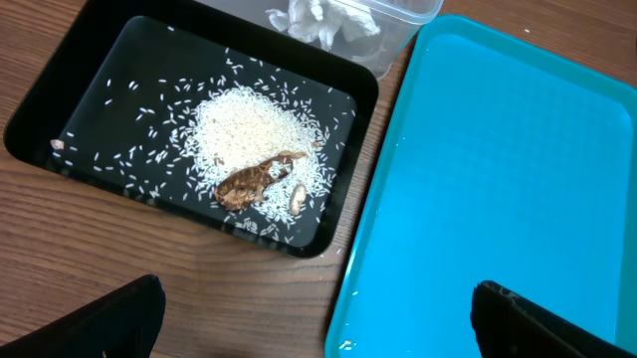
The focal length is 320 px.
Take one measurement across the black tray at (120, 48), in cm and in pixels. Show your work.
Real span ≈ 26.9 cm
Edge pixels: (50, 61), (353, 167)
Span in pixels = √((353 - 50)² + (167 - 61)²) = 321 px
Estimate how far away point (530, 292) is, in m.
0.32
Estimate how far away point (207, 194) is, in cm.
29.3
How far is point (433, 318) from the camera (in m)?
0.30
